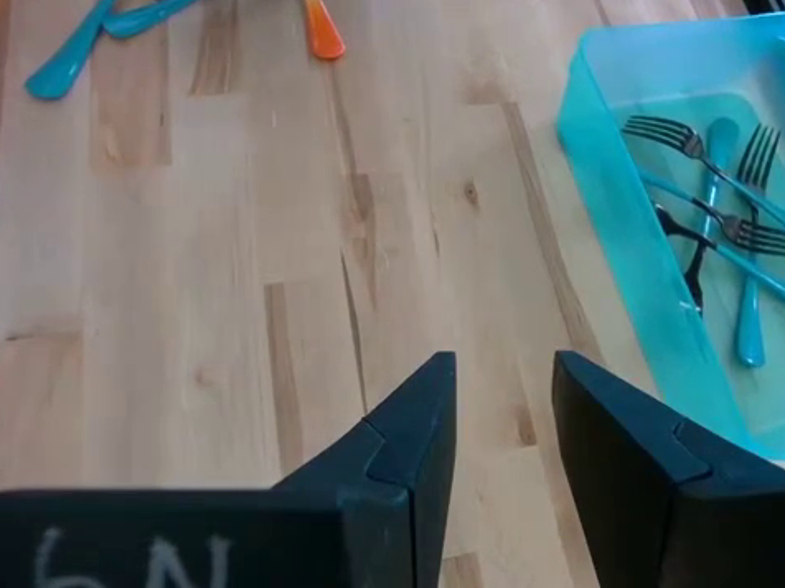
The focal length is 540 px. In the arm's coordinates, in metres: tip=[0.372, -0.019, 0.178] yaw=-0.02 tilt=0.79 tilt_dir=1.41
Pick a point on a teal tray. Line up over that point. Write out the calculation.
Teal tray: pixel (756, 68)
Spot straight below the gripper: (436, 468)
Gap right in the picture ≈ 0.228 m
Gap up in the picture ≈ 0.282 m
Picture right, in the arm's axes = (cos(yaw), sin(yaw)) = (cos(-0.02), sin(-0.02)) = (1.000, -0.020)
Picture up, in the arm's axes = (-sin(yaw), cos(yaw)) = (0.020, 1.000)
Move = gap right × picture right + gap up × picture up = 0.228 × (1.000, -0.020) + 0.282 × (0.020, 1.000) = (0.234, 0.277) m
Target = tip + move = (0.372, -0.019) + (0.234, 0.277) = (0.606, 0.258) m
Distance to move = √(0.234² + 0.277²) = 0.363 m
Already lined up (within 0.02 m)? 0.363 ≥ 0.02, so no
